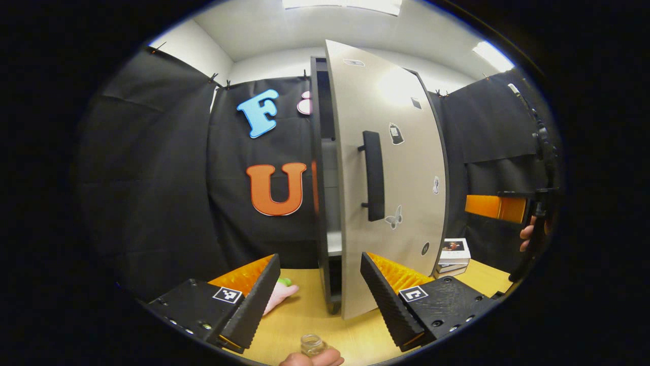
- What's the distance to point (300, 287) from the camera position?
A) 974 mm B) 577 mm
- B
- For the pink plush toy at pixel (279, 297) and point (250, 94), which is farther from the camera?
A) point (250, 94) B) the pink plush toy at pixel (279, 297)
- A
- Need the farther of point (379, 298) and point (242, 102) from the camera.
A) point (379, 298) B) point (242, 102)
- B
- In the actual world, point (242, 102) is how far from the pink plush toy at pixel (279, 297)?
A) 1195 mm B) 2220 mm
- A
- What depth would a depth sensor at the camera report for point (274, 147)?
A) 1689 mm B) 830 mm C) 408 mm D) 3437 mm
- B
